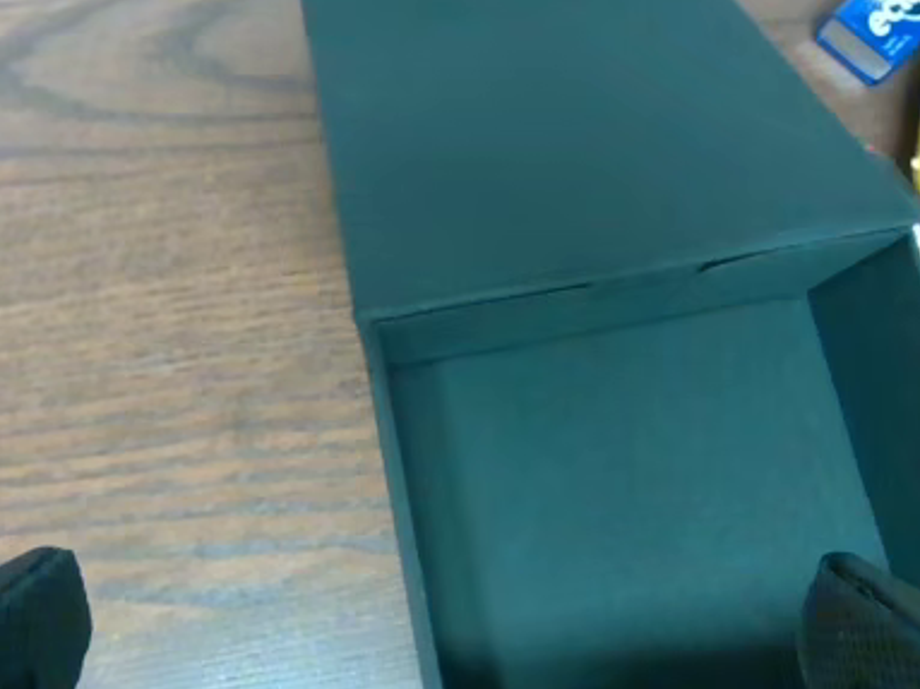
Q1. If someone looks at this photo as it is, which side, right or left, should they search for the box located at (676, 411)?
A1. right

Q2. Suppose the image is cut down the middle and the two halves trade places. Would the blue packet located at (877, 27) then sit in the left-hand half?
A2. yes

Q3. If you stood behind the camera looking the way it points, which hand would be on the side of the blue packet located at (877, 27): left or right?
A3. right

